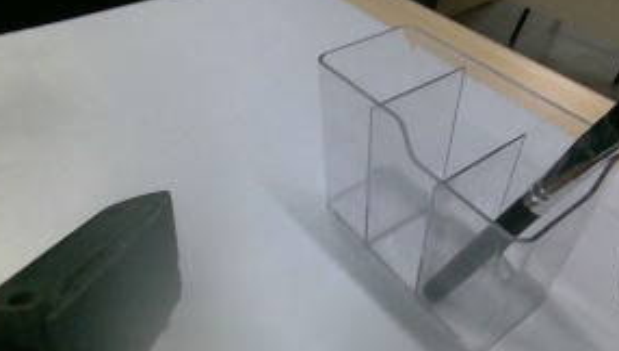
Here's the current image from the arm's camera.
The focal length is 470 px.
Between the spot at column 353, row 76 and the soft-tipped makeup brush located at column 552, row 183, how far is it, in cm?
10.9 cm
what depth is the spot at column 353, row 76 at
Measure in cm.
23.8 cm
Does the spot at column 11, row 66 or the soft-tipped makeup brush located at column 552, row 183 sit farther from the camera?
The spot at column 11, row 66
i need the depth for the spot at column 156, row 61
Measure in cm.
42.8 cm
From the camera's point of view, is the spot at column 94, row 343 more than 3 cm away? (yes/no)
Yes
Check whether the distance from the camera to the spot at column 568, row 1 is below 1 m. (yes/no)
No
